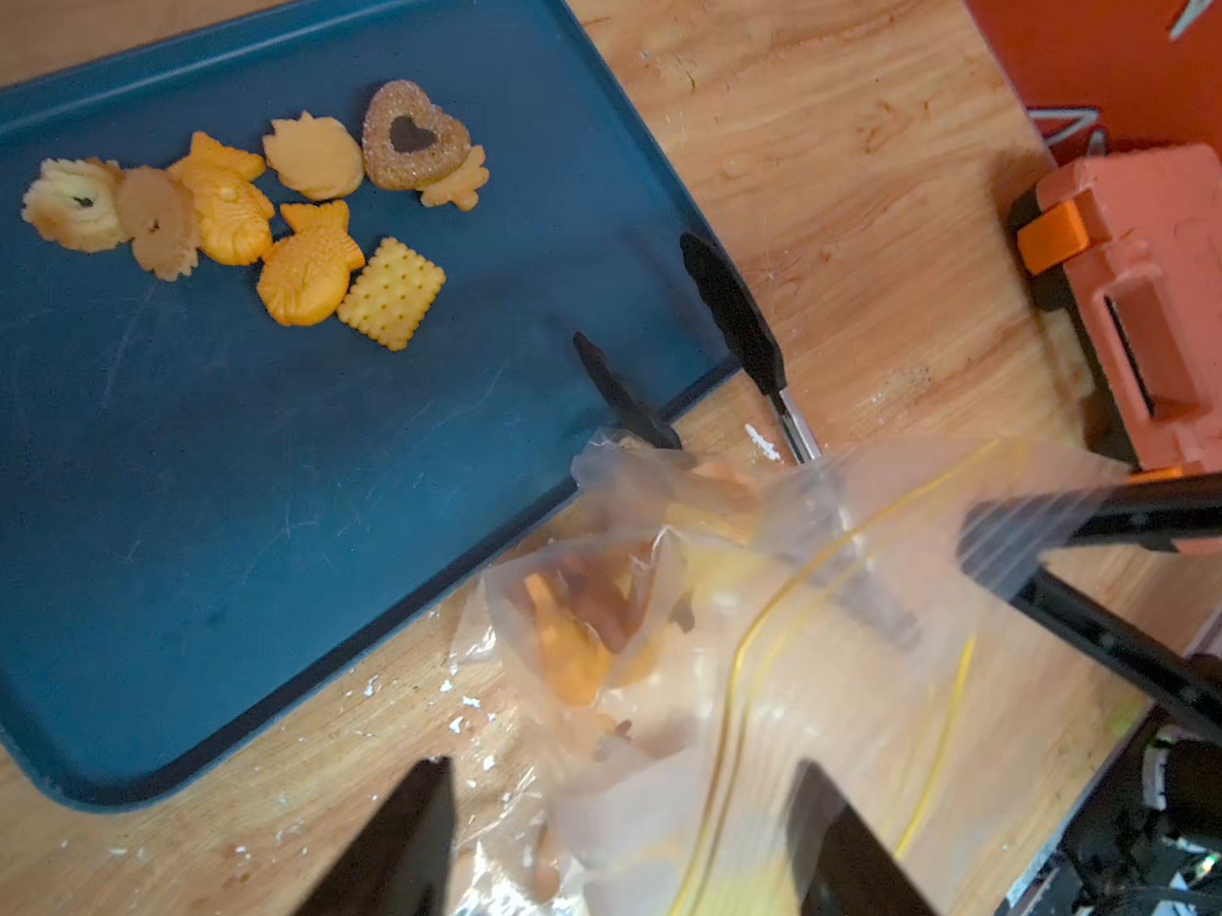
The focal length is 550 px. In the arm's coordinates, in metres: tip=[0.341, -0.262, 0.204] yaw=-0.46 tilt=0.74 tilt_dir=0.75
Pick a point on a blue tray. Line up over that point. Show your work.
Blue tray: pixel (82, 476)
Going straight down, the gripper lands at: (506, 672)
Offset right in the image ~ -0.174 m
Offset up in the image ~ 0.078 m
Image right, in the arm's axes = (cos(yaw), sin(yaw)) = (cos(-0.46), sin(-0.46)) = (0.896, -0.444)
Image up, in the arm's axes = (-sin(yaw), cos(yaw)) = (0.444, 0.896)
Move = offset right * image right + offset up * image up = -0.174 * (0.896, -0.444) + 0.078 * (0.444, 0.896) = (-0.121, 0.147) m
New position = tip + move = (0.341, -0.262) + (-0.121, 0.147) = (0.220, -0.115) m
Distance to move = sqrt((-0.121)**2 + 0.147**2) = 0.190 m
Lined up before moving (within 0.02 m)? 0.190 >= 0.02, so no
